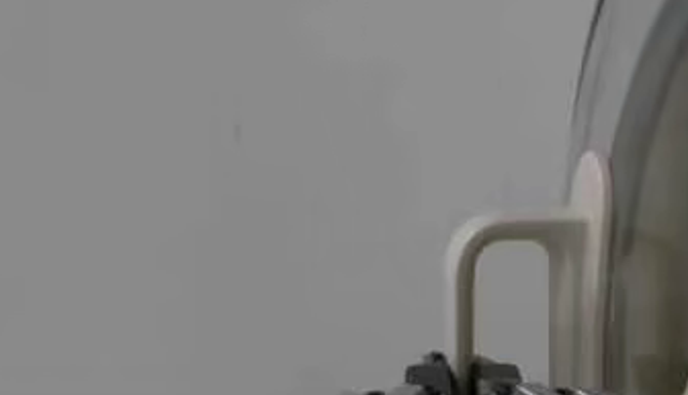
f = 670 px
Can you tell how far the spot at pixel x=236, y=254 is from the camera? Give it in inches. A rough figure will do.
22 in, roughly.
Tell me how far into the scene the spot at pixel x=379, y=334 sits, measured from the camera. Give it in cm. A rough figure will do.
It's 53 cm away.
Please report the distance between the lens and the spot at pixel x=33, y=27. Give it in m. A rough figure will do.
The camera is 0.58 m from the spot at pixel x=33, y=27.
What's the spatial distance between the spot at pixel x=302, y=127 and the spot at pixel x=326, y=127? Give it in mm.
It's about 20 mm.
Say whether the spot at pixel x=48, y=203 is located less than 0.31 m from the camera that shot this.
No.
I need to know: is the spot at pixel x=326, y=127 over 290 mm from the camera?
Yes.
